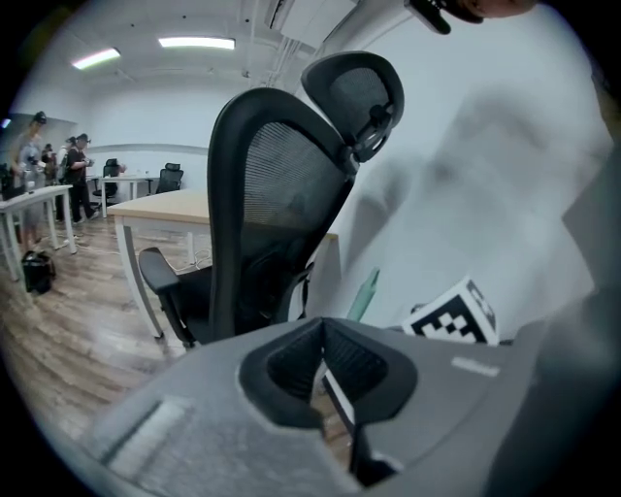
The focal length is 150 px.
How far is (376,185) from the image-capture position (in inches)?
21.15

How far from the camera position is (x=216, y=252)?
0.759 ft

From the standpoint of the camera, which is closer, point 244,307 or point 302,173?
point 302,173

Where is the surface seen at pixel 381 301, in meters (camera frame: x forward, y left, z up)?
(0.474, -0.234, -0.188)

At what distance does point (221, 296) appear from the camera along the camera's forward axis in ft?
0.98

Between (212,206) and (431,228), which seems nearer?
(212,206)

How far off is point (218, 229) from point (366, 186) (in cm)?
58.7

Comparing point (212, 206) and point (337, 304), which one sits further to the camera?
point (337, 304)

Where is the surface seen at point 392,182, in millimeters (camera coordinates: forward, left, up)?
(473, -282, 242)

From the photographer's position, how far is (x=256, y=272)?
0.39m

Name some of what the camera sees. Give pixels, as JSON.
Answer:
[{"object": "handle", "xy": [363, 295]}, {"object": "desk", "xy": [164, 207]}, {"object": "black mesh office chair", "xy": [280, 194]}]

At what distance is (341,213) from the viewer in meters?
0.74

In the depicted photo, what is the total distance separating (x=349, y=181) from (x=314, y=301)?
0.69 meters

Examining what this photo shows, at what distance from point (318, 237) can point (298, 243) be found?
0.13 m

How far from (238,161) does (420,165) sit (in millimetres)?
508

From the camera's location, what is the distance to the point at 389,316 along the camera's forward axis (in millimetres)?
436

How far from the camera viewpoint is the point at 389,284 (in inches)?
17.92

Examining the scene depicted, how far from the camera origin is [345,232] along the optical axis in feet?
2.28
